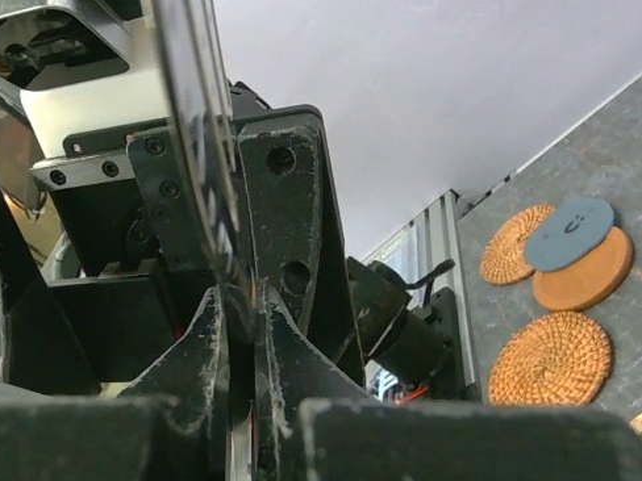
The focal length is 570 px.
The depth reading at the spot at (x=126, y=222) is 20.1 cm.
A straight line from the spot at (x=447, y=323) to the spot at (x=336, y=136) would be 31.9 cm long.
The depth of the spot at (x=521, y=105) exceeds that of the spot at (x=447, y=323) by 13.4 cm.
